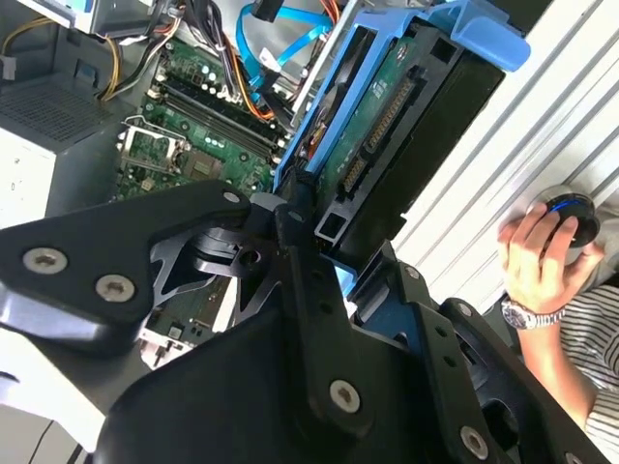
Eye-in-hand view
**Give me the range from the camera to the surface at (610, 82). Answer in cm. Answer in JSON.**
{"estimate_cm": 40.0}

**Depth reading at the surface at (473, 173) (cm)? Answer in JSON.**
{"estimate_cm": 46.3}

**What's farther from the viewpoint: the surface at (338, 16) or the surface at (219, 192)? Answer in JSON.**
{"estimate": "surface at (338, 16)"}

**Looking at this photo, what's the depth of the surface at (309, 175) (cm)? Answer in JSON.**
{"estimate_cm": 15.3}

